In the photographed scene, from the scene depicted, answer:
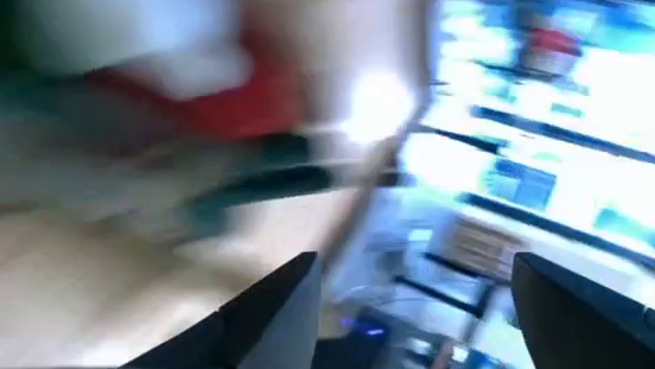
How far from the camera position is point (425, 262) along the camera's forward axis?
13.839ft

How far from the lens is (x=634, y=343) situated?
5.9cm

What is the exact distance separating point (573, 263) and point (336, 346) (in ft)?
8.735

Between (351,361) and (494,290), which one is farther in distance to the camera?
(494,290)

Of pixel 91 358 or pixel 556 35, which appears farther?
pixel 556 35

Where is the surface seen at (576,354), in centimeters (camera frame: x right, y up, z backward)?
(4.4, -3.0, -7.4)

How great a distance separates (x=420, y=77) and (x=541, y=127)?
12.020ft

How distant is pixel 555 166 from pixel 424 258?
1.508 metres

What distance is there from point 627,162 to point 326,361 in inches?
118.84

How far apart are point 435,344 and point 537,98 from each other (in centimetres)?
223.6

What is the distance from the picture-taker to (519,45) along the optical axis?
3402 millimetres

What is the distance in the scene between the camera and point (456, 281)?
4045 mm

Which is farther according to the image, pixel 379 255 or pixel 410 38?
pixel 379 255

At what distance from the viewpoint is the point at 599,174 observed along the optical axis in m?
3.857

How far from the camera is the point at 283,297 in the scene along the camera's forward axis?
0.081 m

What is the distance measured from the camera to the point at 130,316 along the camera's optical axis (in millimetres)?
371

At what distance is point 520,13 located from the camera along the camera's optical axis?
3260mm

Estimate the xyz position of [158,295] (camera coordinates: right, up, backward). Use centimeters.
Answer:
(-13.7, -9.1, -38.8)

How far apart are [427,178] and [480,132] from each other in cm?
74.4

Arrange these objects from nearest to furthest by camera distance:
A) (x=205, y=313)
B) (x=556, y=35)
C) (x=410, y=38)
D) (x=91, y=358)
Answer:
1. (x=91, y=358)
2. (x=205, y=313)
3. (x=410, y=38)
4. (x=556, y=35)

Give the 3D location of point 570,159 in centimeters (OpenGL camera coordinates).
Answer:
(223.2, 23.2, -392.0)

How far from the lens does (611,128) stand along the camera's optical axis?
3598 millimetres

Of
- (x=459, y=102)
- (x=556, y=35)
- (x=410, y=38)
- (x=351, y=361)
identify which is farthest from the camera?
(x=459, y=102)
